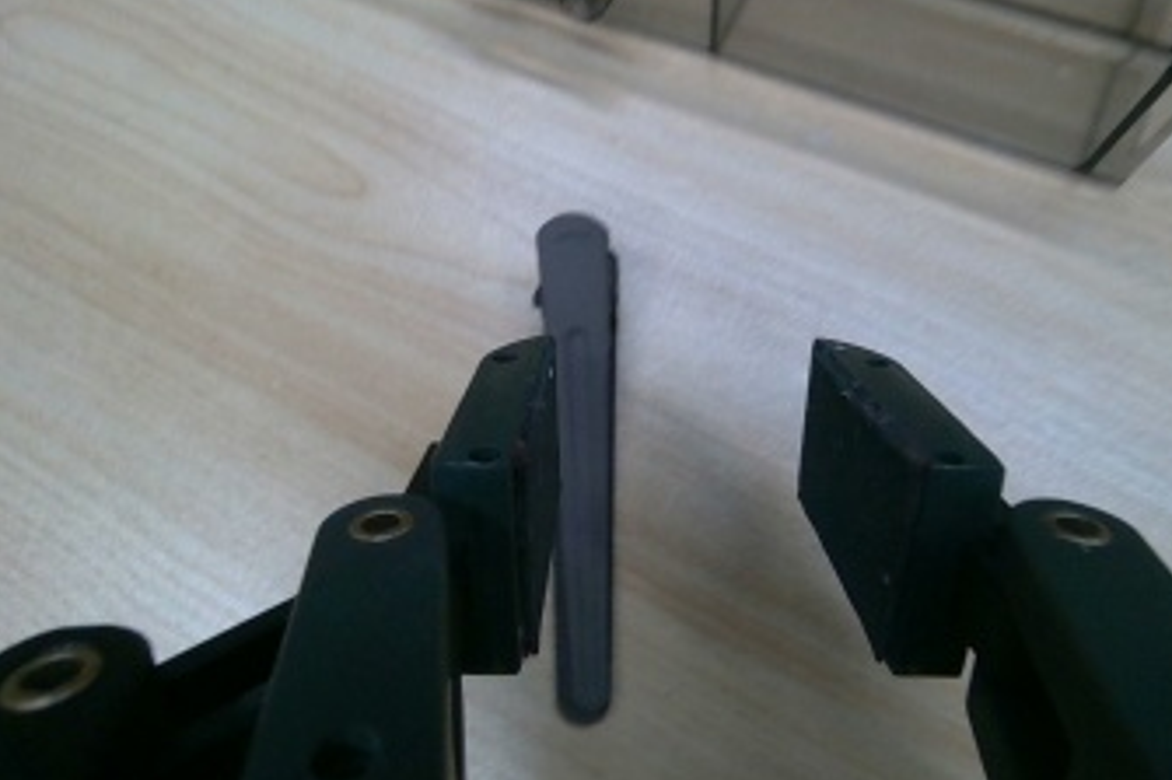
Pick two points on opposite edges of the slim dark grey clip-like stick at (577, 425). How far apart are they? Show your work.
Physical span ≈ 8.5 cm
Edge pixels: (577, 215), (577, 722)
Span in the image = 722 − 215 = 507 px
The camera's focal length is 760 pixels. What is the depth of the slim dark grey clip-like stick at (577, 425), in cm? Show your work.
Depth = focal length × physical span / span in the image = 760 × 8.5 / 507 = 12.7 cm
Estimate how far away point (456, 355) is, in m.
0.13
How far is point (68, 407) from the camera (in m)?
0.13
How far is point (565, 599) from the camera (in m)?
0.12
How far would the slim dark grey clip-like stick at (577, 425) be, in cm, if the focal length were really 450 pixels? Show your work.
Depth = focal length × physical span / span in the image = 450 × 8.5 / 507 = 7.5 cm
